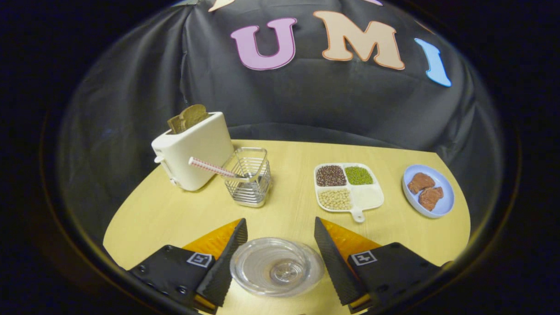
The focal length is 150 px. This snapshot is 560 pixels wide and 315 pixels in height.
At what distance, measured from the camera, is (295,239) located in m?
0.221

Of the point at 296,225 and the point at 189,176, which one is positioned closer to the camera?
the point at 296,225

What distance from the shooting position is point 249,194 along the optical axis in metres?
0.282

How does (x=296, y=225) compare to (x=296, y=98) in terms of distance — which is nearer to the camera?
(x=296, y=225)

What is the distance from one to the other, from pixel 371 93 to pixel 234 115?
637 mm

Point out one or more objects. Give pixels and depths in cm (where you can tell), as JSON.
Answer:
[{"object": "blue plate", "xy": [428, 191]}, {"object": "white toaster", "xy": [194, 149], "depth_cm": 31.1}, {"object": "white divided bean tray", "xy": [348, 186], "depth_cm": 29.9}, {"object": "silver wire basket", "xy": [249, 177]}, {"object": "clear glass cup", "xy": [277, 267]}]

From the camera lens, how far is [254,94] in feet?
2.023

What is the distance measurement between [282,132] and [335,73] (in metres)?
0.386

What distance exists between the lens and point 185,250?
63 mm

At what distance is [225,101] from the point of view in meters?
0.679

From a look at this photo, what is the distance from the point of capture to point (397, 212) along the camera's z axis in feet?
0.729

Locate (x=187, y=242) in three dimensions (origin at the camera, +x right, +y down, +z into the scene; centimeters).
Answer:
(-19.2, 19.4, 21.4)

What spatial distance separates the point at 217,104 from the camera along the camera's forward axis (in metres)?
0.706

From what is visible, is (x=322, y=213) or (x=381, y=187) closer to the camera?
(x=322, y=213)

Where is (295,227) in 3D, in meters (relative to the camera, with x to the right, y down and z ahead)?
(0.027, 0.146, 0.243)

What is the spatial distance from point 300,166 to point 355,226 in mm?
226

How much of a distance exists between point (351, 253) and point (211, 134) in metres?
0.397

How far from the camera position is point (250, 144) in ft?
1.737
